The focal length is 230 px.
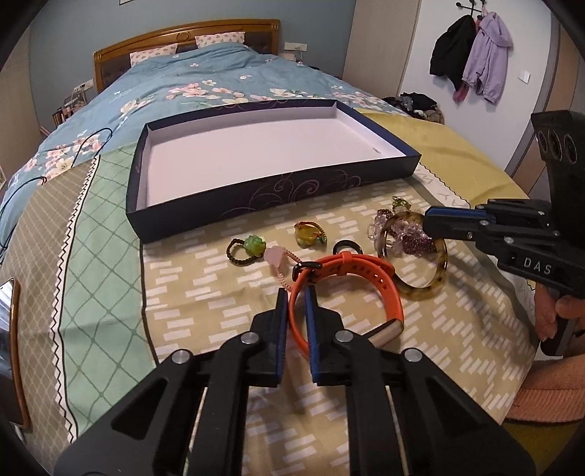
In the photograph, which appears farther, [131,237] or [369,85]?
[369,85]

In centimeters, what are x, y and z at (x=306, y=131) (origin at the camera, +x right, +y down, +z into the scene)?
(1.5, -14.0, 28.2)

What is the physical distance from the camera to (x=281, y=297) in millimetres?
112

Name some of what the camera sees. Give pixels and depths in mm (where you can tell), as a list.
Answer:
- patterned cloth (205, 293): 127 mm
- orange watch strap (368, 275): 136 mm
- green-stone ring (249, 249)
- small dark ring (347, 249)
- shallow dark box (256, 198): 165 mm
- amber ring (309, 236)

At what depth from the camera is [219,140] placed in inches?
9.73

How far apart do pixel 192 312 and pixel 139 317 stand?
0.116ft

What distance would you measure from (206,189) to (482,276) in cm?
27.1

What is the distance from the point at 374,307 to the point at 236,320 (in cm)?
8.5

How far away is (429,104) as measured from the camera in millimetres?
1279

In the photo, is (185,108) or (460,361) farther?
(185,108)

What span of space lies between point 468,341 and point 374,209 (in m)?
0.14

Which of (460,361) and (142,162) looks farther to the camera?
(142,162)

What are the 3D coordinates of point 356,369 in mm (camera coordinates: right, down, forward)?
(20, 43, 61)

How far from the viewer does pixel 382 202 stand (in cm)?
20.5

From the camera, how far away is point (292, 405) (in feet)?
0.30

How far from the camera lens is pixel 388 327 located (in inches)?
4.13

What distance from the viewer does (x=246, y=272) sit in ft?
0.46

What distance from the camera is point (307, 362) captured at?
10.8cm
